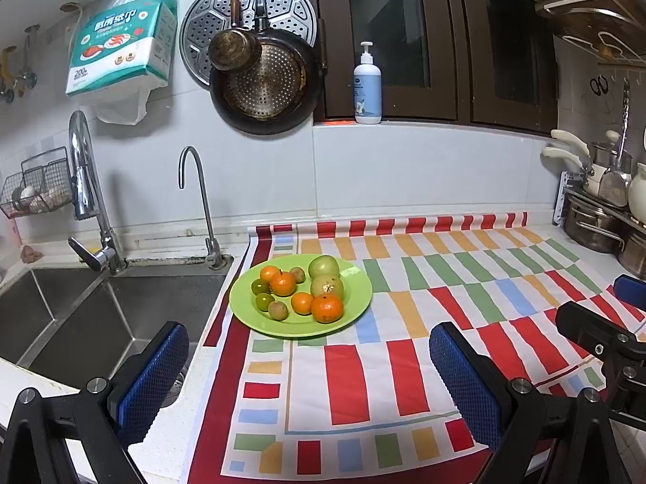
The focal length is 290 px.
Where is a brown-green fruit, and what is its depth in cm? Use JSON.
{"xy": [324, 285], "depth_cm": 40.5}
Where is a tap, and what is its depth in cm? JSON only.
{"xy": [215, 259], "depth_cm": 57.3}
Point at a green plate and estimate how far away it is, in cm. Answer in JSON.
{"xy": [358, 290], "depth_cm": 44.5}
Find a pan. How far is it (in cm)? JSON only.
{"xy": [268, 98], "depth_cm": 51.5}
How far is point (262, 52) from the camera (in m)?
0.470
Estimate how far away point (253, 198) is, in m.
0.647
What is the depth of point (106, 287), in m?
0.574
